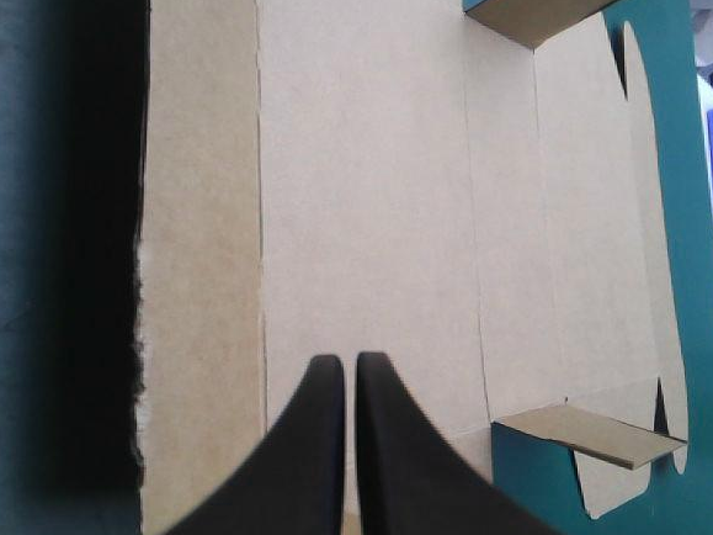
Input: Estimate the camera's range to the spot at [248, 36]. Answer in a sentence.
Output: It's roughly 28.1 cm from the lens.
Input: Could you work out the distance between the spot at [607, 374] and the spot at [260, 471]? Tell me briefly.
Output: ~52.9 cm
Input: What's the depth of the spot at [260, 471] in this frame? Tell me briefly.
Output: Estimated at 7.8 cm.
Input: What's the depth to the spot at [660, 504]? Answer in a sentence.
Output: It's 60.3 cm away.
